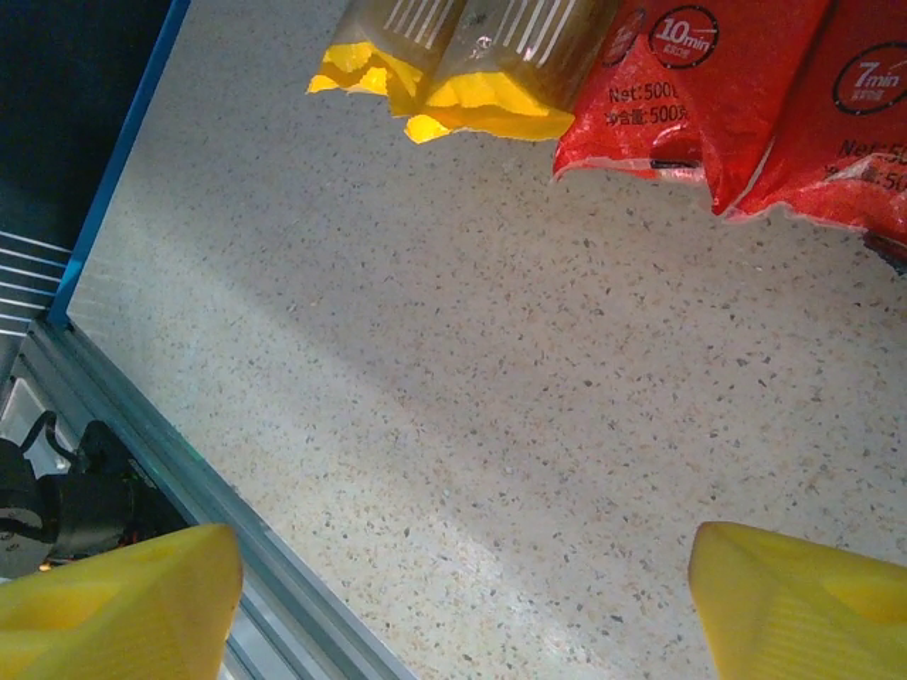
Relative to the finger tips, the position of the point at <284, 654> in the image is lower.
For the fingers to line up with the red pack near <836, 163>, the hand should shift 4.3 inches to the right.
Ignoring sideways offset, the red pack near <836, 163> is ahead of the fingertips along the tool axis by 3.9 inches.
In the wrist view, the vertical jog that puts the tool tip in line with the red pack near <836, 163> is 1.9 inches up.
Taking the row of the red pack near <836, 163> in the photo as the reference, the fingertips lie below it.
